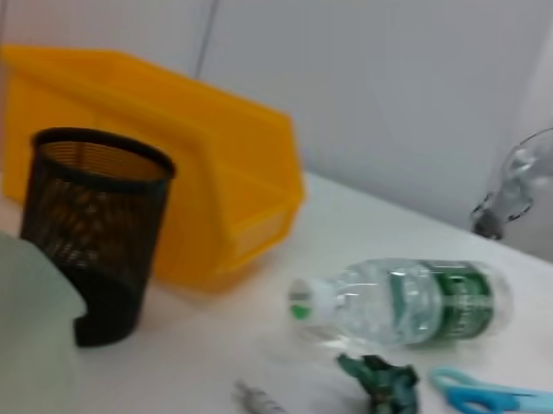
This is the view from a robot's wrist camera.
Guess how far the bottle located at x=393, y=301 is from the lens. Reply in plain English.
42.3 cm from the camera.
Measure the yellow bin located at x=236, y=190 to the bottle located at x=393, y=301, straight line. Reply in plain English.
16.4 cm or so.
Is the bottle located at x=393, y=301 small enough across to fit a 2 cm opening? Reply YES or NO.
NO.
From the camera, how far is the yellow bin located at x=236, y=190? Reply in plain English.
Its depth is about 52.8 cm.
